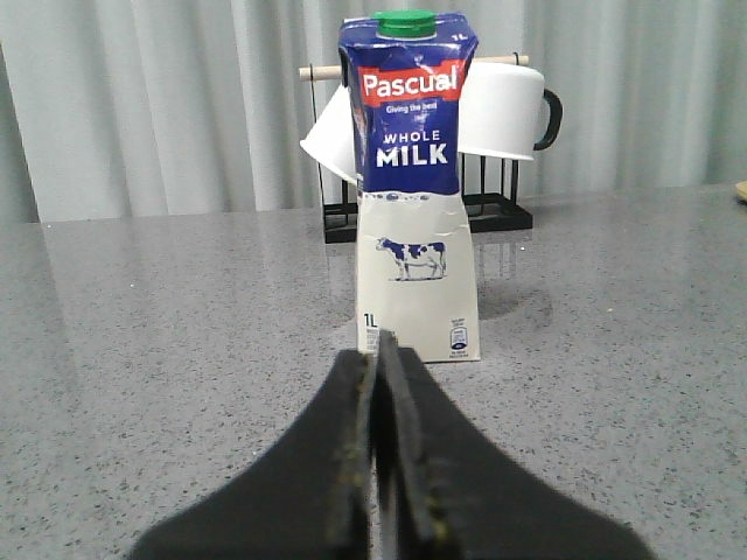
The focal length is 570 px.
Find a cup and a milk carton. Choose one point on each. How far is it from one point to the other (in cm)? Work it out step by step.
Cup: pixel (502, 93), depth ~ 54.7 cm
Milk carton: pixel (405, 58), depth ~ 29.2 cm
Offset across the image ~ 11.9 cm
Depth offset = 54.7 - 29.2 = 25.5 cm
Distance = sqrt(offset across the image**2 + depth offset**2) = sqrt(11.9**2 + 25.5**2) = 28.1 cm
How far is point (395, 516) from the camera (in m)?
0.08
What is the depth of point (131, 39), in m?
0.71
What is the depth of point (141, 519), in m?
0.24
